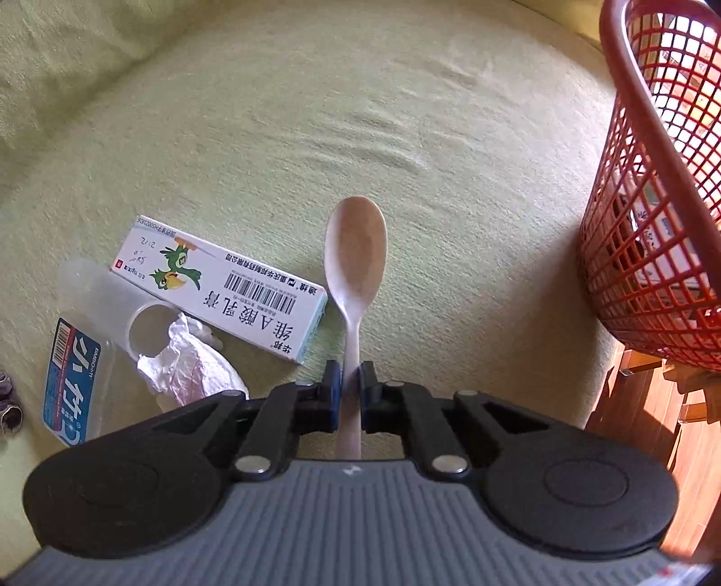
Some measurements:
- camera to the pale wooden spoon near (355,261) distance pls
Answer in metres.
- 0.16 metres
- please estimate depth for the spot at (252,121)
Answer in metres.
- 0.23 metres
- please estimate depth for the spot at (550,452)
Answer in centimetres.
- 6 centimetres
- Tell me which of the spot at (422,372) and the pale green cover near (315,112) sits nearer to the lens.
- the spot at (422,372)
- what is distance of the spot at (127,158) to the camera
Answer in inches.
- 9 inches
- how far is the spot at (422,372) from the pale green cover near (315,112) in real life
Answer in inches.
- 8 inches
